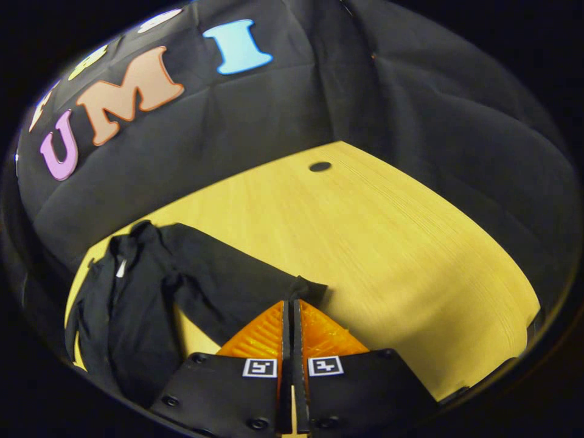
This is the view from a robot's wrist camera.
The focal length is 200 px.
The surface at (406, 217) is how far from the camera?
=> 27.1 cm
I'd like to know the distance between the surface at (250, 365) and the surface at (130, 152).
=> 72.4 cm
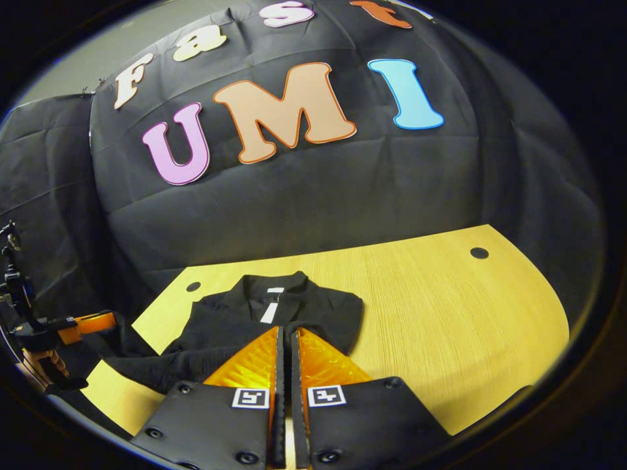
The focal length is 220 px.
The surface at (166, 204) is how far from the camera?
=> 68.3 cm
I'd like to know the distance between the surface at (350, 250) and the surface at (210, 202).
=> 48.8 cm
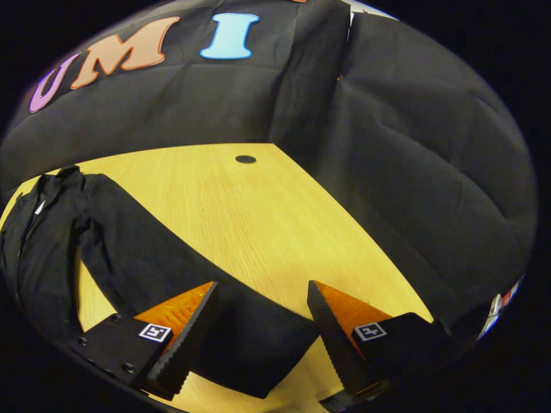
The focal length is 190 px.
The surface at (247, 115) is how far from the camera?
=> 55.8 cm
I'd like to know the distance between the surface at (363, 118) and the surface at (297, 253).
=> 65.6 cm
